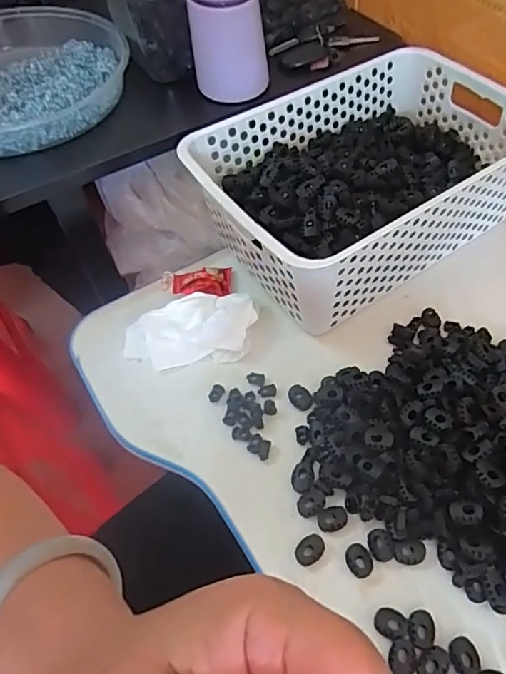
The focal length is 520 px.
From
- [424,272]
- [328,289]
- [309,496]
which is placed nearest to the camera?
[309,496]

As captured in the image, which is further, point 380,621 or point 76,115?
point 76,115

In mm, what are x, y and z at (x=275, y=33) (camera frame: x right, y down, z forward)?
(30, -349, 601)

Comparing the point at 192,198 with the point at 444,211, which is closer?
the point at 444,211

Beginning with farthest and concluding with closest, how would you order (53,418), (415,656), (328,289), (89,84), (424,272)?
(53,418)
(89,84)
(424,272)
(328,289)
(415,656)

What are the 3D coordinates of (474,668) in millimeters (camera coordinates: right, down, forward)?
(137, 205, 307)

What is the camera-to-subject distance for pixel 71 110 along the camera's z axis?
0.51 metres

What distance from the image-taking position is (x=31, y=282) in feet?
4.61

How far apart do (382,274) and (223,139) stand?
20.2 cm

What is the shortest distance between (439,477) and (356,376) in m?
0.11

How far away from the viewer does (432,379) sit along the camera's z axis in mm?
401

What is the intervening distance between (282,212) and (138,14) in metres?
0.29

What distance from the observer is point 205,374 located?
0.47 m

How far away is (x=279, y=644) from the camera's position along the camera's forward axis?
0.15 m

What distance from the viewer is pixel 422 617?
32.7 centimetres

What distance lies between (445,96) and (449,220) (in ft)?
0.65

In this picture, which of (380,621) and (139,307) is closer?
(380,621)

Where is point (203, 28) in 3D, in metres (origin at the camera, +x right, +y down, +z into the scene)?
(-0.042, -0.289, 0.499)

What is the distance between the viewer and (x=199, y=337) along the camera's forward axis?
0.47 meters

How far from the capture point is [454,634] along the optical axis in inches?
12.55

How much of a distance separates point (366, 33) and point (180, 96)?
0.791ft

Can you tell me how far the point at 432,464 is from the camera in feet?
1.18

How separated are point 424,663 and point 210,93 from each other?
1.755 feet
